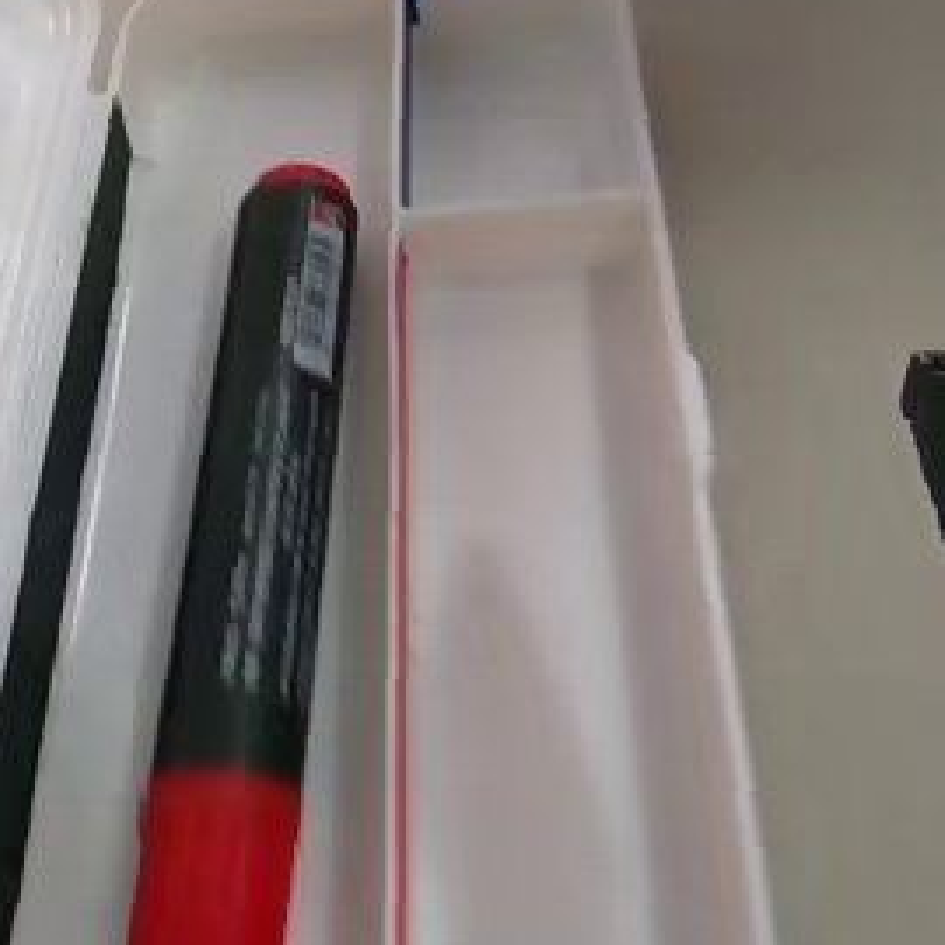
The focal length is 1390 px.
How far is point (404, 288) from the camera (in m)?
0.199
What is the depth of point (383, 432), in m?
0.187
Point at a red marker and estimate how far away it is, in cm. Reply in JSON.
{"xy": [222, 820], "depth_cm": 14.6}
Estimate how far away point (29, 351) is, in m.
0.193
